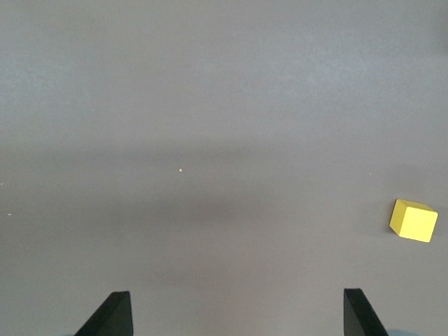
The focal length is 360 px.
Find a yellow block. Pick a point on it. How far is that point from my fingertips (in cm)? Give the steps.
Where the fingertips would meet: at (237, 296), depth ~ 16.4 cm
Yellow block: at (413, 221), depth ~ 54.9 cm
Ahead = object depth - fingertip depth = 54.9 - 16.4 = 38.5 cm
Right of the fingertips ~ 24.3 cm
Down from the fingertips ~ 2.7 cm
Distance = sqrt(ahead**2 + right**2 + down**2) = sqrt(38.5**2 + 24.3**2 + 2.7**2) = 45.6 cm
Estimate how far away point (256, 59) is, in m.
0.563
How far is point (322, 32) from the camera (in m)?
0.552
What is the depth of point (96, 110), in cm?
58.6
